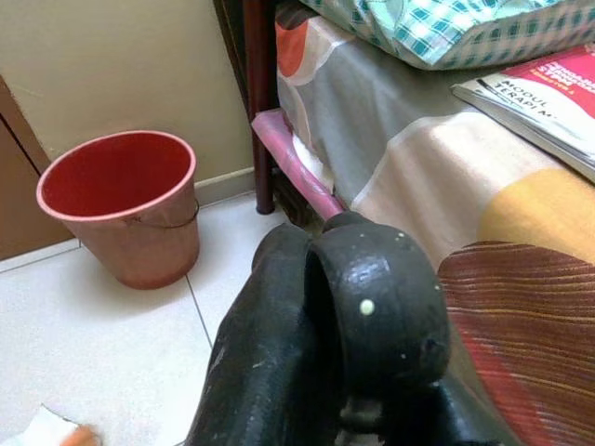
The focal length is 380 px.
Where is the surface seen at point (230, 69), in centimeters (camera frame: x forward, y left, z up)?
(83.0, 15.1, 32.5)

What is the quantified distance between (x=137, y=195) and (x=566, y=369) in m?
0.869

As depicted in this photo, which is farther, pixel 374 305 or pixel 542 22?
pixel 542 22

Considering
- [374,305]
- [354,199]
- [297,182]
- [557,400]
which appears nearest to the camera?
[374,305]

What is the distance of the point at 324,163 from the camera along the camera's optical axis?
618mm

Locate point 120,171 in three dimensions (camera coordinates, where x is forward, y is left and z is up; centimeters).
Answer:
(85.7, 40.5, 10.4)

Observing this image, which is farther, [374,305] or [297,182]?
[297,182]

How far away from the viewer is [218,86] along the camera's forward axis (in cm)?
84.8

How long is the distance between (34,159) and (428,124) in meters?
0.798

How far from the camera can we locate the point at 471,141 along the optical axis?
382mm

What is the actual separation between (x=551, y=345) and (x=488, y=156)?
0.178 metres

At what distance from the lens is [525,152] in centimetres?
36.2

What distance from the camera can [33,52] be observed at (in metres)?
0.673

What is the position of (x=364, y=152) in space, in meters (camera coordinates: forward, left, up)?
(0.513, -0.090, 0.087)

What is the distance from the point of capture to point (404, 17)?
0.383 meters

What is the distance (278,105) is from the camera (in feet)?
2.614

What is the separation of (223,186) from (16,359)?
59.9 centimetres

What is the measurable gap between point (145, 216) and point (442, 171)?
21.07 inches

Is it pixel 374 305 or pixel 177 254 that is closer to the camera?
pixel 374 305

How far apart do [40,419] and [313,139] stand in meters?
0.714

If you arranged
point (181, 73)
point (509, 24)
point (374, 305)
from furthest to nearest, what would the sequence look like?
point (181, 73) → point (509, 24) → point (374, 305)

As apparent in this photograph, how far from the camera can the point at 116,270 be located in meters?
0.813

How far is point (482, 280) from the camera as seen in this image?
1.226ft
